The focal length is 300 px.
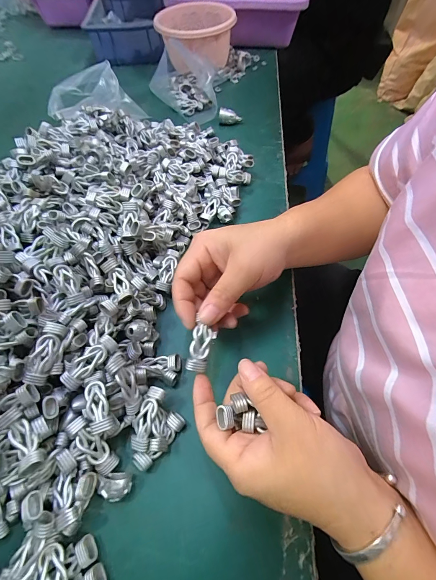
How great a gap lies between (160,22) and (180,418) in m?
0.637

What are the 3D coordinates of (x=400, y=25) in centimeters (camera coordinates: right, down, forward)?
(94.2, -136.7, 145.5)

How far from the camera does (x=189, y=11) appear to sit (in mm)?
549

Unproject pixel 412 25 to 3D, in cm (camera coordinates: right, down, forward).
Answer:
(98.8, -134.6, 143.0)

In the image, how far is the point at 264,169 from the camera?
42.7 cm

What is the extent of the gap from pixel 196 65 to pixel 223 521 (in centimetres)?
66.8

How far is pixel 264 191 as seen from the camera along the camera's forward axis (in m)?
0.401

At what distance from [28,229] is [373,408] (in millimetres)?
348

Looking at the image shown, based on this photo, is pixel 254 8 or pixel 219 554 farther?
pixel 254 8

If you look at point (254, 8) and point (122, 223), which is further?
point (254, 8)

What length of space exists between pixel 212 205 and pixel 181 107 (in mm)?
267

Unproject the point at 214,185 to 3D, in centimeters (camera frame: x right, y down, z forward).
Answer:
(-0.4, -13.7, 38.5)

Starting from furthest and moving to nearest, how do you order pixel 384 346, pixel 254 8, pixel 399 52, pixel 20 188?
pixel 399 52
pixel 254 8
pixel 20 188
pixel 384 346

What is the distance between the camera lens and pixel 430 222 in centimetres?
20.3

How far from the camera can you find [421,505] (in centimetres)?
17.0

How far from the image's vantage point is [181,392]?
0.880 ft

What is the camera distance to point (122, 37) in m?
0.583

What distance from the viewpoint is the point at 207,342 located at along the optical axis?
23.9cm

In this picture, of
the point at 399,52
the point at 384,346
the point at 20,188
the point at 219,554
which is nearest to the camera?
the point at 219,554

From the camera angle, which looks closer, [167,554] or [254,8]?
[167,554]

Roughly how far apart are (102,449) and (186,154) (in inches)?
13.35

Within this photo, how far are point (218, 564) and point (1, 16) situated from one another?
131.9 centimetres

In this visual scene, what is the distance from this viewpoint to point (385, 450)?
209 mm
